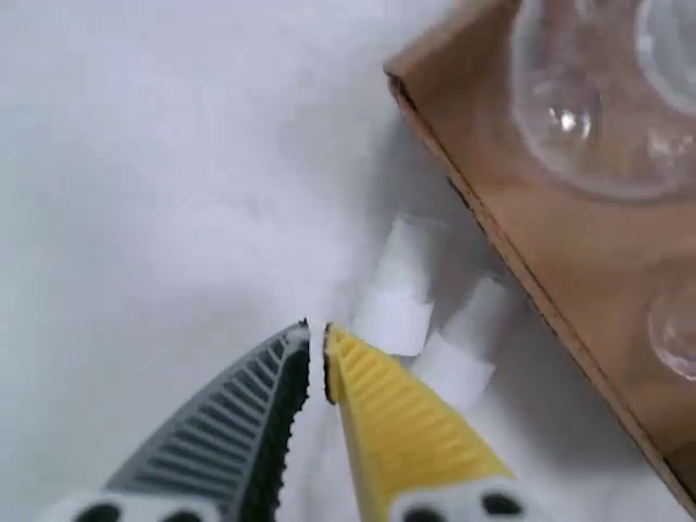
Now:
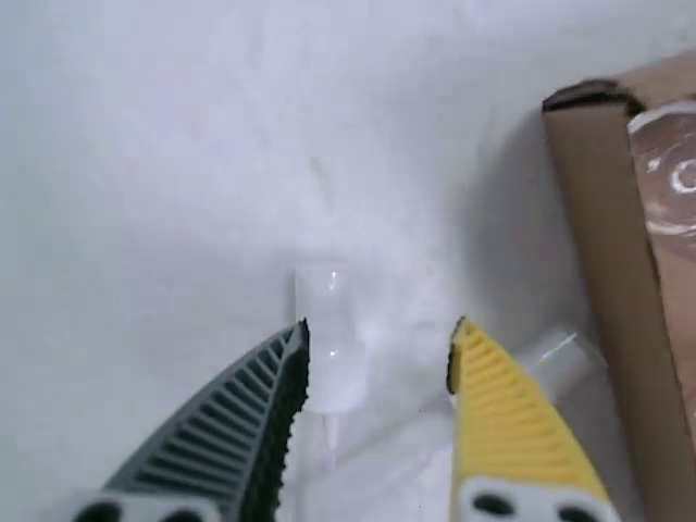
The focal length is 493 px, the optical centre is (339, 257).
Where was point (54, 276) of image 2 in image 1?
[85, 340]
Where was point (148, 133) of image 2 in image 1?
[125, 206]
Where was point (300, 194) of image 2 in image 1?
[250, 221]
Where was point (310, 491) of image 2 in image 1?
[338, 493]
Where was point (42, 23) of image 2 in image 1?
[36, 147]
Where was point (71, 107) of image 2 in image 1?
[68, 202]
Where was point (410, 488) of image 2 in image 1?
hidden
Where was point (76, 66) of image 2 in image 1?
[65, 172]
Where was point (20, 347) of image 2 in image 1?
[73, 408]
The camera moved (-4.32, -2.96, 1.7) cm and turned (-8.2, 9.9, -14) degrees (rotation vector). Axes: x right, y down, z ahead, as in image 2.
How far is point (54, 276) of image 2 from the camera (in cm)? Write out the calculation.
Same point in image 1: (85, 340)
Lens distortion: small
Corrected for the turn = (85, 340) rotated by (8.2, -9.9, 14) degrees = (-38, 193)
Shift in x = -38 - 54 = -92 px
Pixels from centre = -38 - 339 = -377 px
Depth = (focal length · move right - pixels from centre · move ahead) / shift = (493 · (-4.32) - (-377) · 1.7) / (-92) = (-2129.76 - (-640.9)) / (-92) = -1488.86 / (-92) = 16.2 cm
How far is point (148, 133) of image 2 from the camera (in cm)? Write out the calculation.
Same point in image 1: (125, 206)
Lens distortion: small
Corrected for the turn = (125, 206) rotated by (8.2, -9.9, 14) degrees = (36, 56)
Shift in x = 36 - 148 = -112 px
Pixels from centre = 36 - 339 = -303 px
Depth = (focal length · move right - pixels from centre · move ahead) / shift = (493 · (-4.32) - (-303) · 1.7) / (-112) = (-2129.76 - (-515.1)) / (-112) = -1614.66 / (-112) = 14.4 cm
